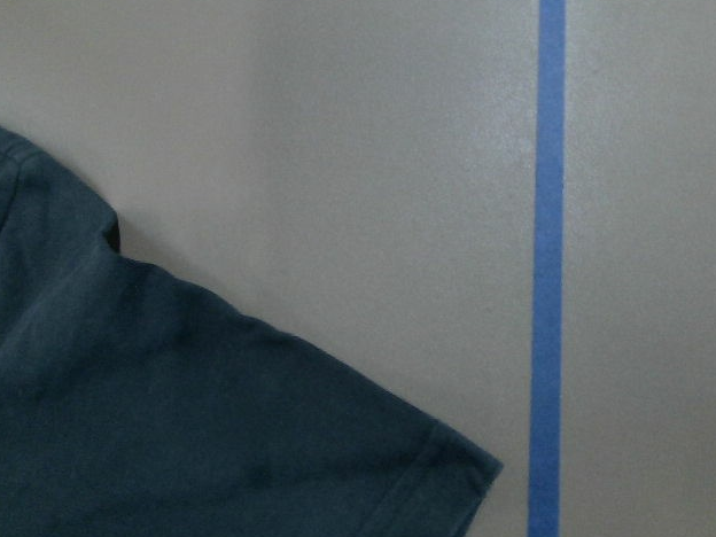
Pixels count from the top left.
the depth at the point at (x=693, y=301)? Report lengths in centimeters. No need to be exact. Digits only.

18

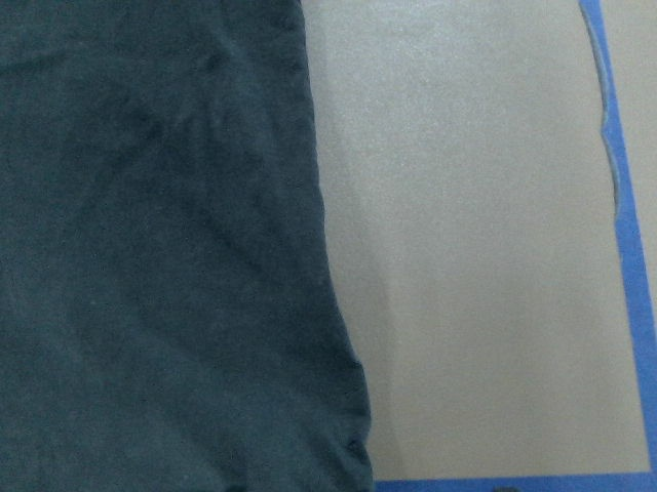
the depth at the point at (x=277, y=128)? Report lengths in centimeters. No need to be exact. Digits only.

20

